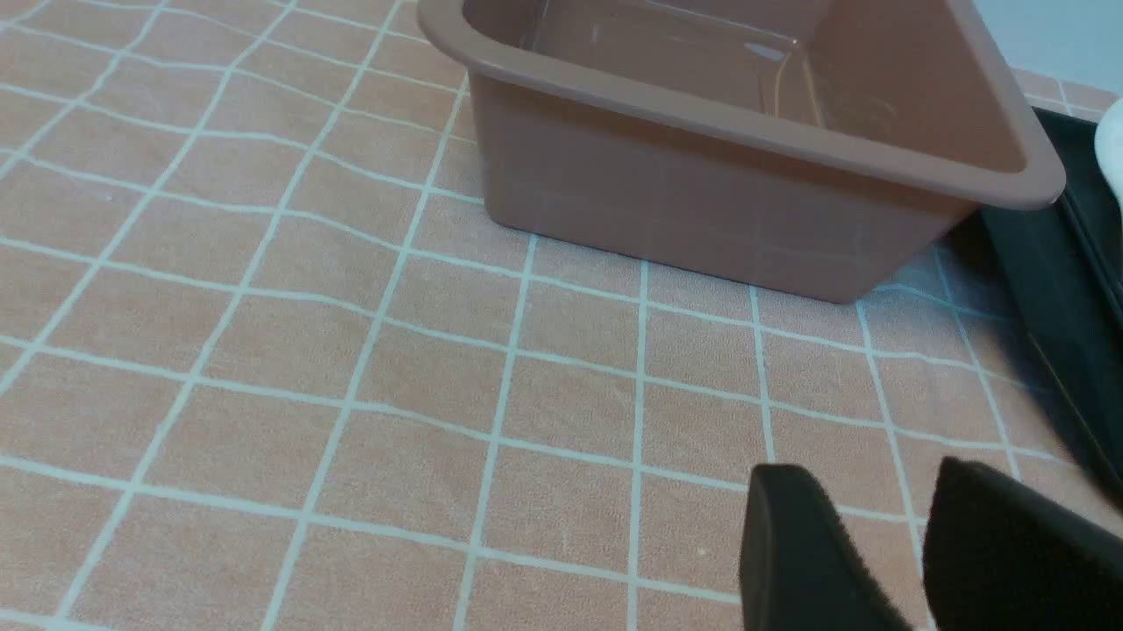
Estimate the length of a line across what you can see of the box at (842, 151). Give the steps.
True size ≈ 20.8 cm
Endpoints: (480, 151), (1054, 151)
Apparent size = 1054 - 480 = 574 px
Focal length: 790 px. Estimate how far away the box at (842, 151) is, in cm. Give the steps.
Depth = focal length * true size / apparent size = 790 * 20.8 / 574 = 28.6 cm
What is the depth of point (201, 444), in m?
0.230
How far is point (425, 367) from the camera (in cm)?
26.8
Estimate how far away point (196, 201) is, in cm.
29.6
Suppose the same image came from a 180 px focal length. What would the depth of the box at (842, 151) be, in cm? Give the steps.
Depth = focal length * true size / apparent size = 180 * 20.8 / 574 = 6.5 cm
